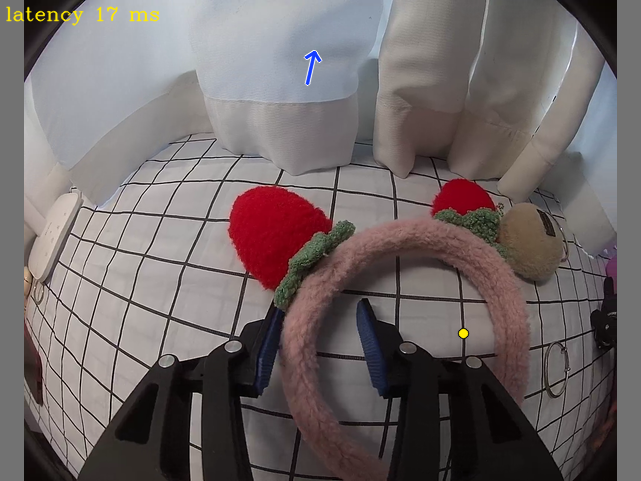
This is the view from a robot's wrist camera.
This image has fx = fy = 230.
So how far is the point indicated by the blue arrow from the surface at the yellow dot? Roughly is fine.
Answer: ~20 centimetres
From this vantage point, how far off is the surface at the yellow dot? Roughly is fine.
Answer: ~12 centimetres
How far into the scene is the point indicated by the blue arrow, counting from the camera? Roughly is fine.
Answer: ~10 centimetres
